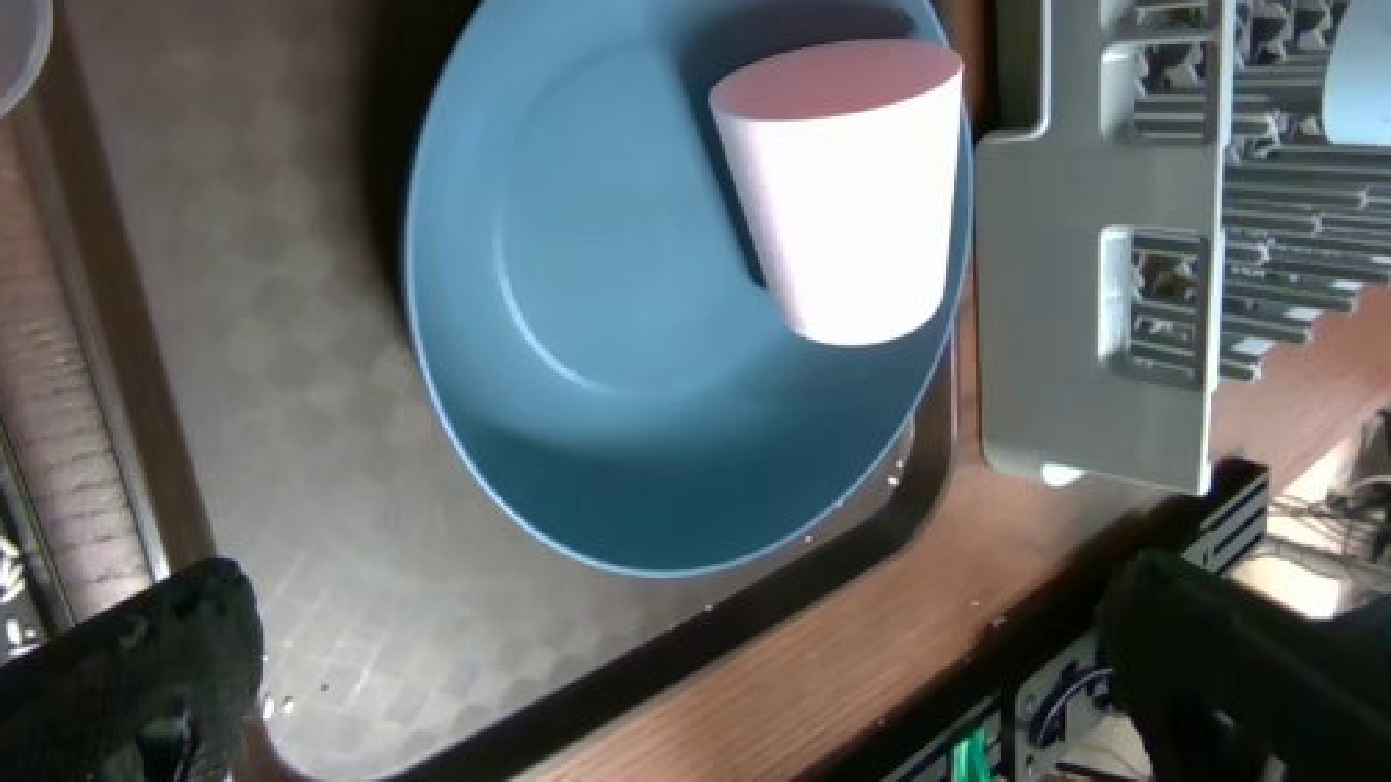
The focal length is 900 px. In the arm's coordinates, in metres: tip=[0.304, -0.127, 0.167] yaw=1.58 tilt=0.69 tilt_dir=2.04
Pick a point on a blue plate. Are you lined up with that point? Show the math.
Blue plate: pixel (665, 432)
Where the gripper would land, going straight down: (277, 322)
Error right in the picture ≈ 0.121 m
Error up in the picture ≈ -0.051 m
Picture right, in the arm's axes = (cos(yaw), sin(yaw)) = (cos(1.58), sin(1.58)) = (-0.009, 1.000)
Picture up, in the arm's axes = (-sin(yaw), cos(yaw)) = (-1.000, -0.009)
Move = error right · picture right + error up · picture up = 0.121 · (-0.009, 1.000) + (-0.051) · (-1.000, -0.009) = (0.050, 0.121) m
Target = tip + move = (0.304, -0.127) + (0.050, 0.121) = (0.354, -0.006) m
Distance to move = √(0.050² + 0.121²) = 0.131 m
Lined up (within 0.02 m)? 0.131 ≥ 0.02, so no
